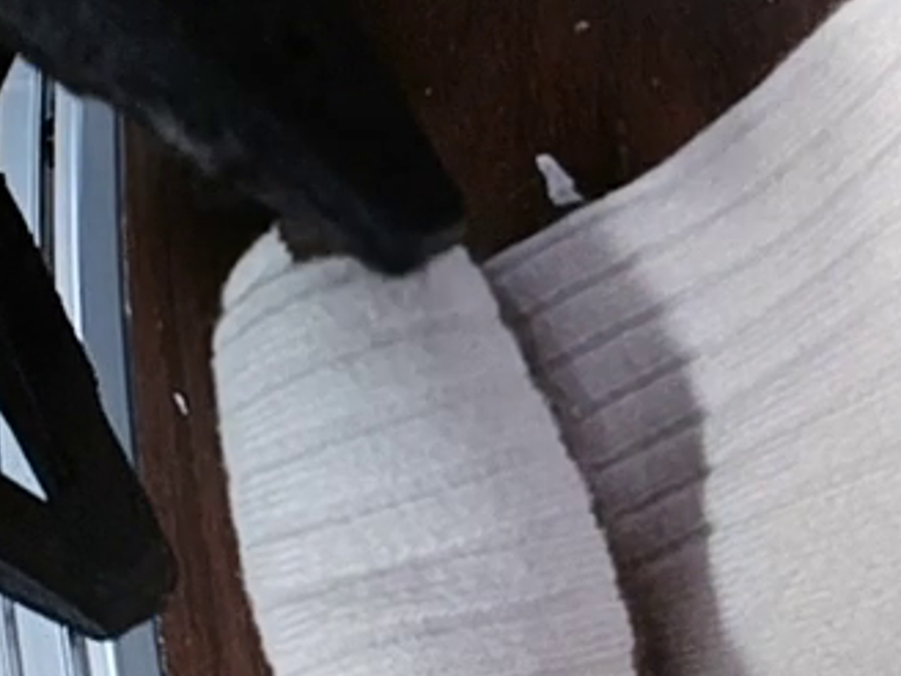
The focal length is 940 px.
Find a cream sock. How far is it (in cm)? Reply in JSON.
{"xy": [432, 586], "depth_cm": 7.5}
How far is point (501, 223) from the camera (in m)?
0.119
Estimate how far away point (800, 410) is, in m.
0.085
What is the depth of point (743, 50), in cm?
10.2
